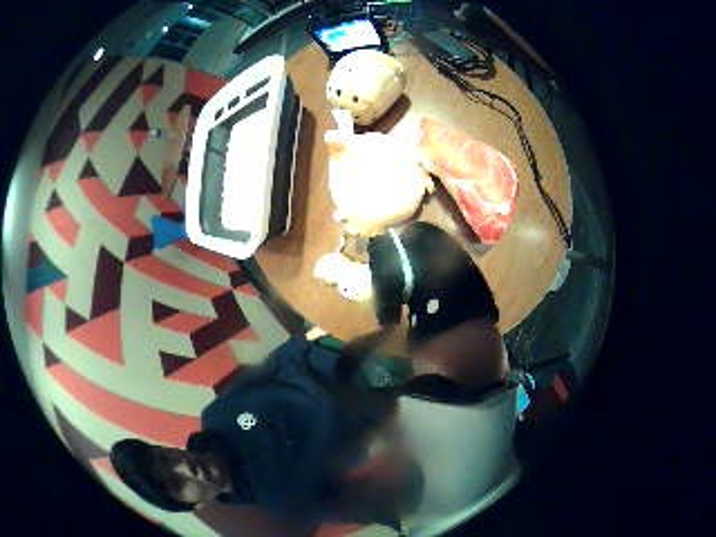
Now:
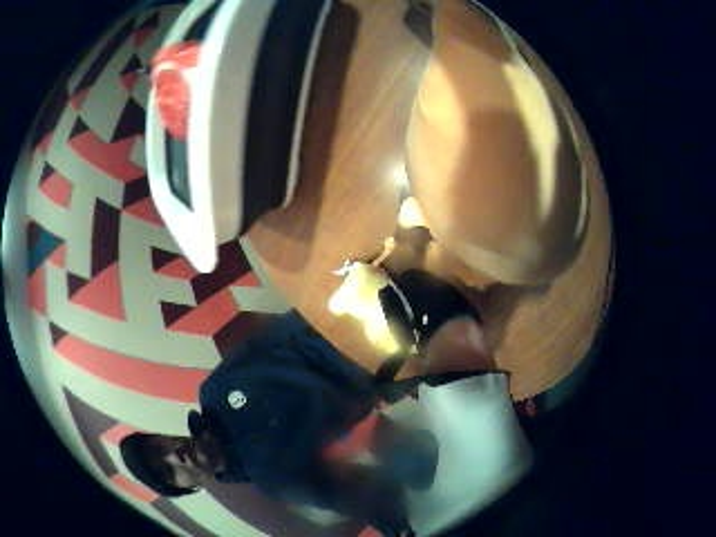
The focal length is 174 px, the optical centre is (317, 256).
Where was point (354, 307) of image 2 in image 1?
[326, 272]
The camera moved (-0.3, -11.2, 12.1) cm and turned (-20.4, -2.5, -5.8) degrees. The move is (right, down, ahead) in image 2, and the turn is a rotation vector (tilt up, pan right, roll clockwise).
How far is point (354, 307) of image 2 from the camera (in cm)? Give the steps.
Same point in image 1: (326, 272)
Lens distortion: small
Without the rotation = (326, 272) rotated by (20.4, 2.5, 5.8) degrees = (336, 210)
Parallax in y = 210 - 307 = -97 px
Pixels from centre = 210 - 256 = -46 px
Depth = (focal length · move down - pixels from centre · move ahead) / parallax = (174 · (-11.2) - (-46) · 12.1) / (-97) = (-1948.8 - (-556.6)) / (-97) = -1392.2 / (-97) = 14.4 cm
